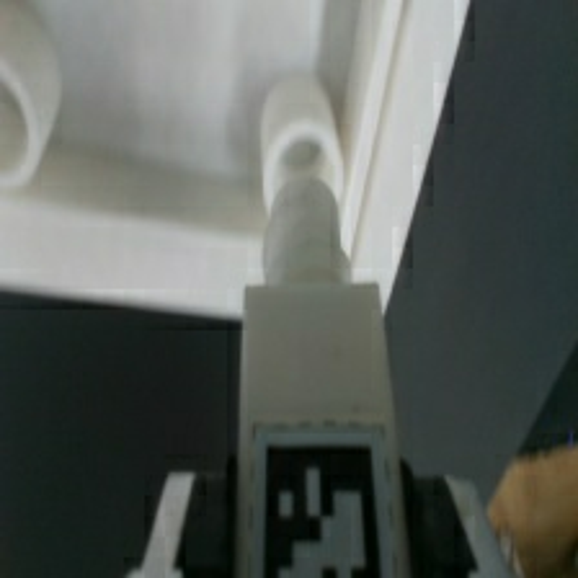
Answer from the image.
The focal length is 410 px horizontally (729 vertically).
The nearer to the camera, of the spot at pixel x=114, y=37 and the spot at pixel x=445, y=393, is the spot at pixel x=114, y=37.
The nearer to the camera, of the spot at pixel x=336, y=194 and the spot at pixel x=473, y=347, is the spot at pixel x=336, y=194.
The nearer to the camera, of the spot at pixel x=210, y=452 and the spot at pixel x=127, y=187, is the spot at pixel x=127, y=187.
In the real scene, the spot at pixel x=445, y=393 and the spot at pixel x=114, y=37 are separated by 8.4 inches, point to point.
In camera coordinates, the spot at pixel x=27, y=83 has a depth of 5.5 inches.
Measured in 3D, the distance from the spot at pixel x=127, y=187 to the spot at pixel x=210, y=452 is 4.8 inches.
